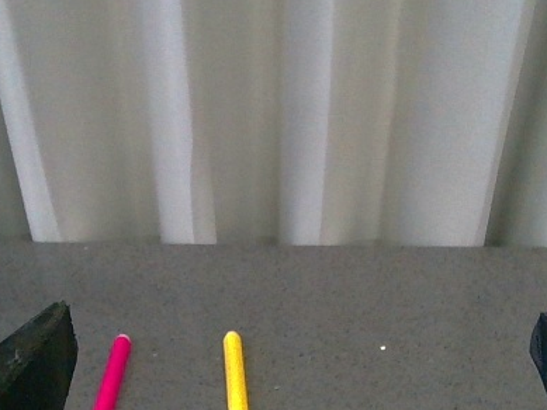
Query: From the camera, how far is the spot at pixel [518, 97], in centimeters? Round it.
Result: approx. 58 centimeters
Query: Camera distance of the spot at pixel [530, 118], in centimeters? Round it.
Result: approx. 61 centimeters
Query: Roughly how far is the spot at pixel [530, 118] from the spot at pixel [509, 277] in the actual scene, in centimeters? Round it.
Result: approx. 17 centimeters
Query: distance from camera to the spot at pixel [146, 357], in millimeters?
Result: approx. 490 millimeters
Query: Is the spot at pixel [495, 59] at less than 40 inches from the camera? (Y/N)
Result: Y
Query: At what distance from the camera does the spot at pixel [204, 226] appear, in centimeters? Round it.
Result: approx. 65 centimeters
